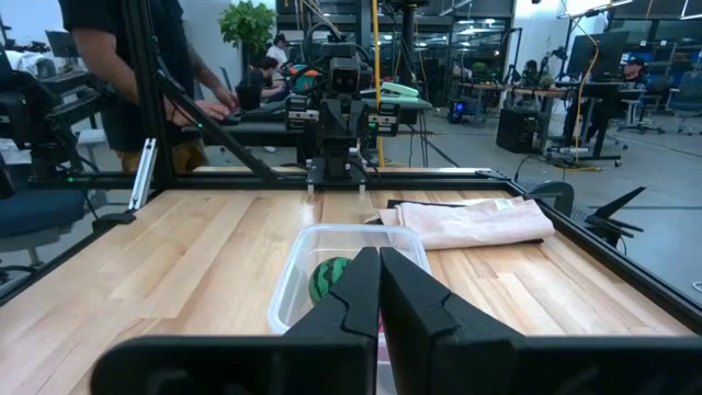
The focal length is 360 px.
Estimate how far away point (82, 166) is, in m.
0.754
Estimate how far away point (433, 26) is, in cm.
489.2
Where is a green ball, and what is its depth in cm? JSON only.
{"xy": [327, 272], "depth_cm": 33.8}
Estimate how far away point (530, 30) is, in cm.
447.9
